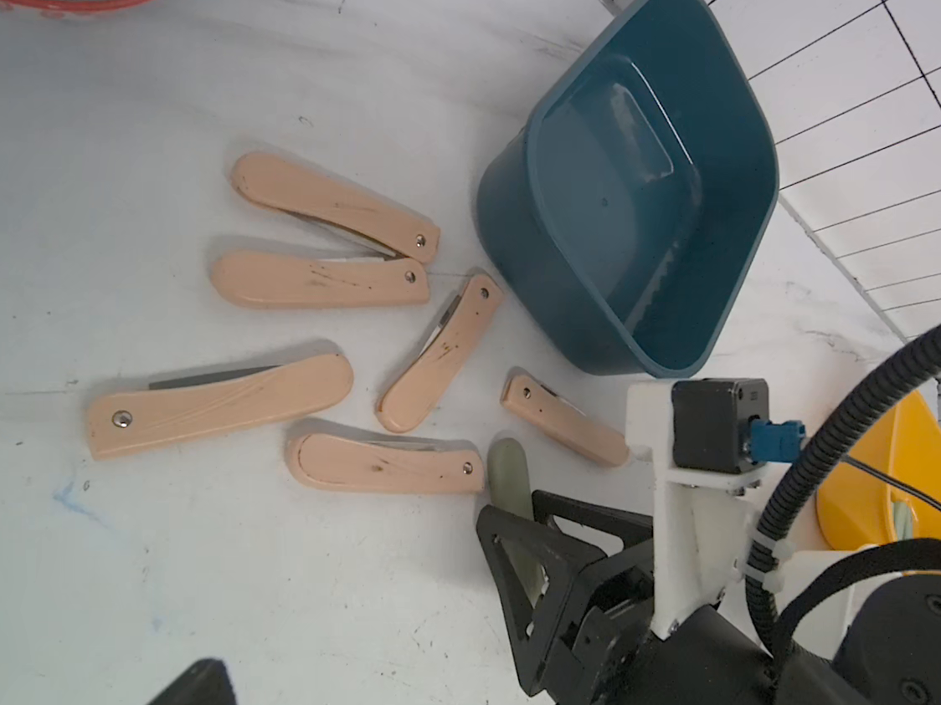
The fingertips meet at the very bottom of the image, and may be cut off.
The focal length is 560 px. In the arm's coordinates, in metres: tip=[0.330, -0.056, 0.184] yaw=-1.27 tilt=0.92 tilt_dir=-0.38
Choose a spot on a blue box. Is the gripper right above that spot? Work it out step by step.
Blue box: pixel (508, 225)
Going straight down, the gripper lands at: (226, 571)
Gap right in the image ≈ 0.111 m
Gap up in the image ≈ 0.152 m
Image right, in the arm's axes = (cos(yaw), sin(yaw)) = (cos(-1.27), sin(-1.27)) = (0.296, -0.955)
Image up, in the arm's axes = (-sin(yaw), cos(yaw)) = (0.955, 0.296)
Move = gap right × image right + gap up × image up = 0.111 × (0.296, -0.955) + 0.152 × (0.955, 0.296) = (0.178, -0.061) m
Goal = tip + move = (0.330, -0.056) + (0.178, -0.061) = (0.508, -0.117) m
Distance to move = √(0.178² + (-0.061)²) = 0.188 m
Lined up (within 0.02 m)? 0.188 ≥ 0.02, so no
